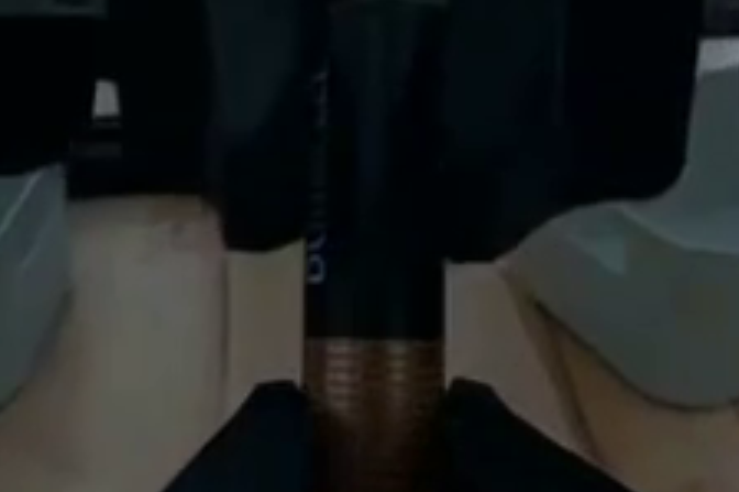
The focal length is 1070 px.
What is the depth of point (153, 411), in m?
0.45
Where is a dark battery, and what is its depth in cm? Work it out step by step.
Position in the image: (374, 246)
Endpoints: (308, 257), (443, 257)
Apparent size = 443 - 308 = 135 px
Physical size ≈ 1.3 cm
Depth = focal length · physical size / apparent size = 1070 · 1.3 / 135 = 10.3 cm
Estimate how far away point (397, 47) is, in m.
0.10
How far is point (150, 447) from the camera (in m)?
0.43
